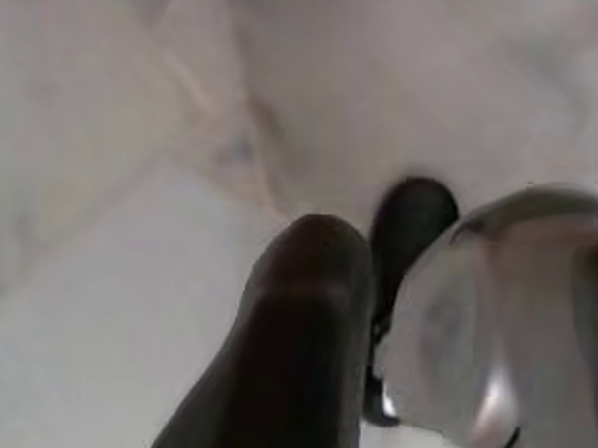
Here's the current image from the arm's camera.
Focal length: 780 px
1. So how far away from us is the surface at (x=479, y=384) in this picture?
23.8 cm.
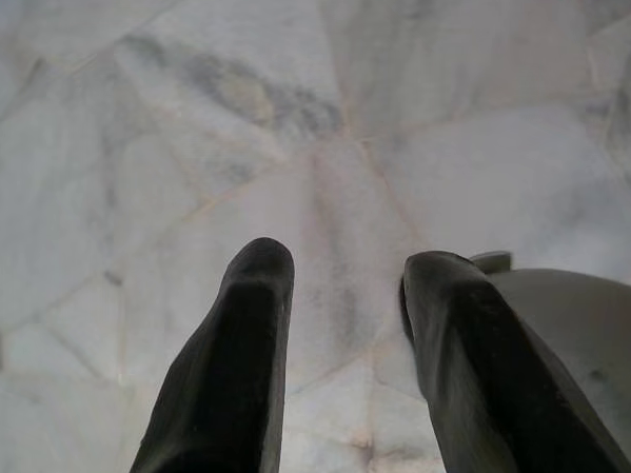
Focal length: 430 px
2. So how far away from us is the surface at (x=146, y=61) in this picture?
69.0 cm.
